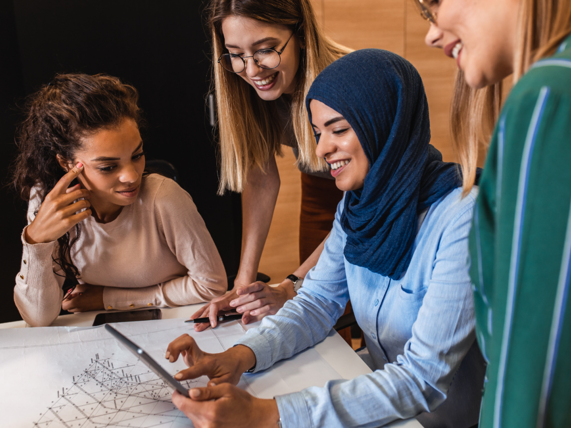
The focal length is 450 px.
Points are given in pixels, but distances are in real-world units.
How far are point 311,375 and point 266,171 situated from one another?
35.3 inches

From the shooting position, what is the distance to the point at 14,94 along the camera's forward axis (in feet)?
7.37

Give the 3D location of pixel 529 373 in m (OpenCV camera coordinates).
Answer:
(0.22, 0.15, 0.41)

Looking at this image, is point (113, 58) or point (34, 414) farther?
point (113, 58)

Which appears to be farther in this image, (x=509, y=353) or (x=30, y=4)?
(x=30, y=4)

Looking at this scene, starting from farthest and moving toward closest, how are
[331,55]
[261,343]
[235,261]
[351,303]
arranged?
[235,261]
[331,55]
[351,303]
[261,343]

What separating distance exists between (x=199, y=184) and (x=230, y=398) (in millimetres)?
2047

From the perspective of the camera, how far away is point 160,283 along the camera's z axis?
1.34 meters

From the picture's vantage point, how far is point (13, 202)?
2.15m

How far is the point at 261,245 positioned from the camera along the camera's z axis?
5.18ft

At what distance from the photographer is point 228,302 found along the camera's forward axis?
1.11 metres

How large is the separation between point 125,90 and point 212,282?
0.63 metres

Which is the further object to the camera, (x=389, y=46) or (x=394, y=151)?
(x=389, y=46)

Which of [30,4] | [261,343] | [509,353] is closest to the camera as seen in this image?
[509,353]

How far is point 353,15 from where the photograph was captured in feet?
9.34

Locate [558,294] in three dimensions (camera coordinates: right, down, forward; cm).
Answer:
(24, 7, 39)

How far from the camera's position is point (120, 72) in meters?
2.39

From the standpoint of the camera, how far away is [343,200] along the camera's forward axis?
1096 mm

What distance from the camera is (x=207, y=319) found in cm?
107

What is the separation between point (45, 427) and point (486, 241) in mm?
713

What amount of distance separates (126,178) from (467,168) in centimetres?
89

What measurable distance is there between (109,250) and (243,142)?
1.77ft

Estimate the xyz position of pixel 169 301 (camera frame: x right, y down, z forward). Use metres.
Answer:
(-0.32, 0.25, 1.25)
